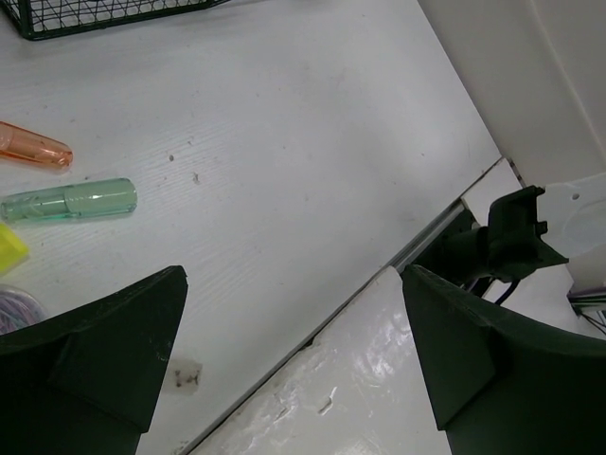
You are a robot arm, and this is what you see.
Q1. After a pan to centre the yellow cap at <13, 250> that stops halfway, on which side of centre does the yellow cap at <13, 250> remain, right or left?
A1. left

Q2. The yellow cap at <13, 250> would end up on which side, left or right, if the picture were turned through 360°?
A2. left

